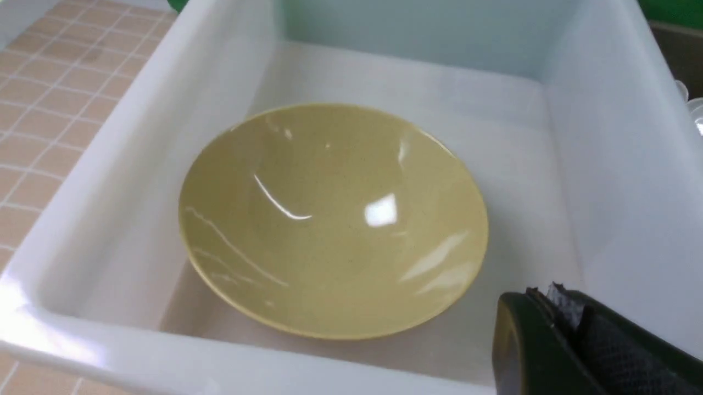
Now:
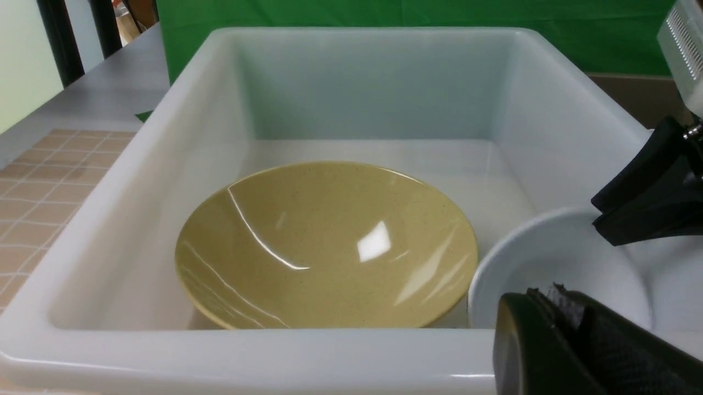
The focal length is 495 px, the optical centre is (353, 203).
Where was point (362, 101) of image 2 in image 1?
[406, 19]
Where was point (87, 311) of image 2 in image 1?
[80, 280]
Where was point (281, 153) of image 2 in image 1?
[308, 62]
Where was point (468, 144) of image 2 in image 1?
[512, 84]
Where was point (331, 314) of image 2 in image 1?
[326, 277]
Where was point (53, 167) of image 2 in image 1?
[67, 44]
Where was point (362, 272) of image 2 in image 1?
[365, 235]
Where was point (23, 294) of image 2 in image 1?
[16, 269]
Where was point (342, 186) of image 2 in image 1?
[362, 140]
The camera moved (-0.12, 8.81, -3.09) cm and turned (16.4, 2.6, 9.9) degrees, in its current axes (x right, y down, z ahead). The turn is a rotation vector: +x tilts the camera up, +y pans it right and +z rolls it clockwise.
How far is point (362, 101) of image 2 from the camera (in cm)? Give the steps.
Same point in image 1: (406, 19)
Lens distortion: small
Corrected for the turn = (406, 19) rotated by (-16.4, -2.6, -9.9) degrees = (362, 164)
Parallax in y = 164 - 101 = 63 px
Pixels from centre = 164 - 203 = -39 px
Depth = (focal length · move down - pixels from centre · move ahead) / parallax = (495 · 8.81 - (-39) · (-3.09)) / 63 = (4360.95 - 120.51) / 63 = 4240.44 / 63 = 67.3 cm
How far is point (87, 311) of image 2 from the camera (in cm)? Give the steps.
Same point in image 1: (80, 280)
Lens distortion: small
Corrected for the turn = (80, 280) rotated by (-16.4, -2.6, -9.9) degrees = (51, 497)
Parallax in y = 497 - 311 = 186 px
Pixels from centre = 497 - 203 = 294 px
Depth = (focal length · move down - pixels from centre · move ahead) / parallax = (495 · 8.81 - 294 · (-3.09)) / 186 = (4360.95 - (-908.46)) / 186 = 5269.41 / 186 = 28.3 cm
